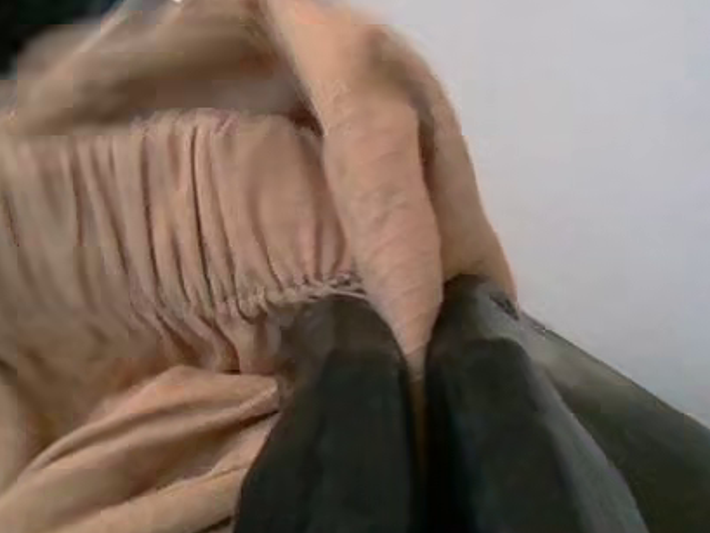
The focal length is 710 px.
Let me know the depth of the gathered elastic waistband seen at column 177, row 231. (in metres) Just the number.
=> 0.108
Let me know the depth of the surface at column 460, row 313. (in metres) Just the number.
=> 0.080
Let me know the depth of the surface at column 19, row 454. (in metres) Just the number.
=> 0.120
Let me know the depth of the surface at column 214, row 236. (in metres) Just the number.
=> 0.105
